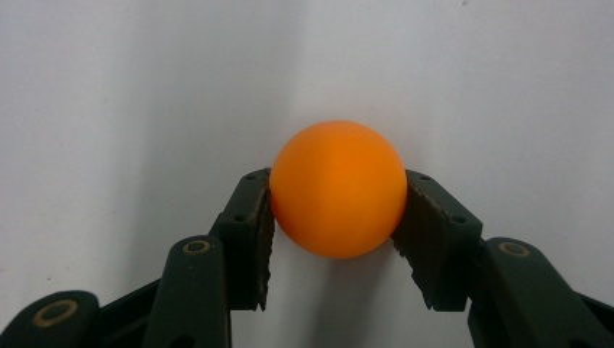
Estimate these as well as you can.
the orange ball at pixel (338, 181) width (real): 35 millimeters
